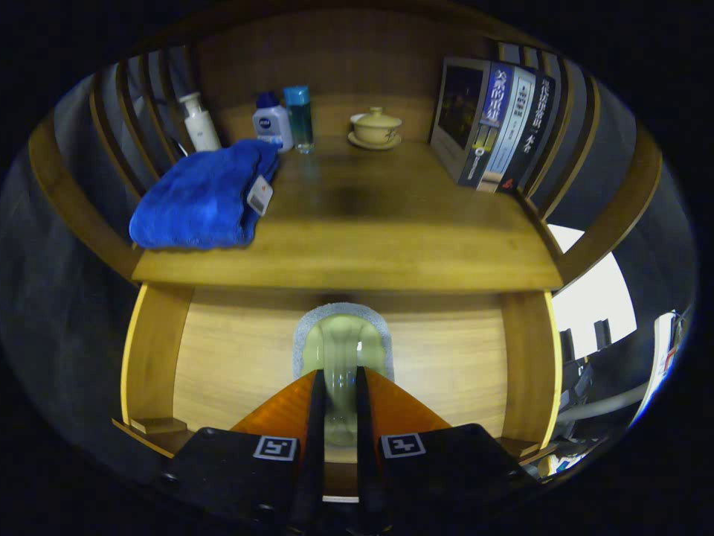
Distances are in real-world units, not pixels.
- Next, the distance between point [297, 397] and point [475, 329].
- It comes to 0.303 m.
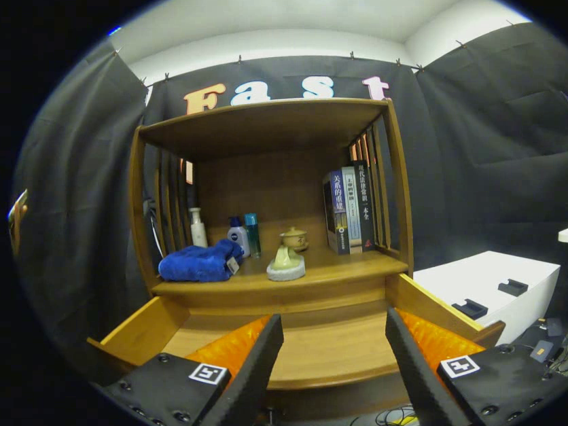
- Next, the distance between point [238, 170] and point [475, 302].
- It comes to 0.819 m.
